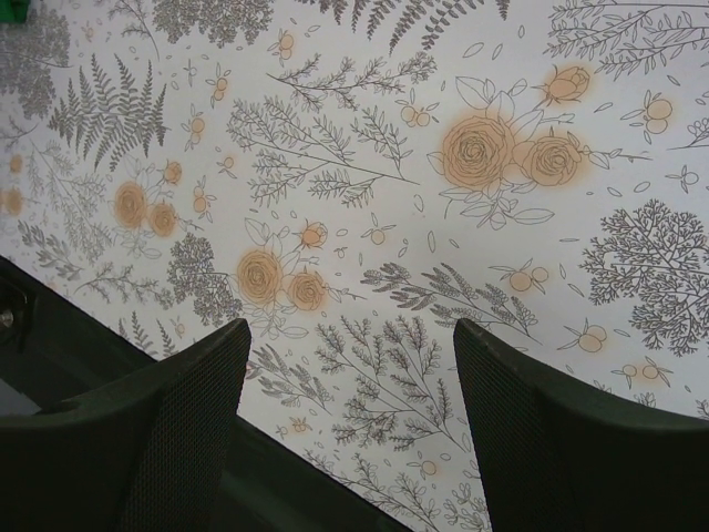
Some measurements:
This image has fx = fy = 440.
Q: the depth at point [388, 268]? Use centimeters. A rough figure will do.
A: 27 cm
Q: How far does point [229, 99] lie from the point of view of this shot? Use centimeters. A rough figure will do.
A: 32 cm
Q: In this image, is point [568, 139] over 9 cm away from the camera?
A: yes
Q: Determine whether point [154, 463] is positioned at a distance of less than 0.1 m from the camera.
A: yes
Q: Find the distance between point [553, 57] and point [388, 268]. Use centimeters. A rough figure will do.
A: 15 cm
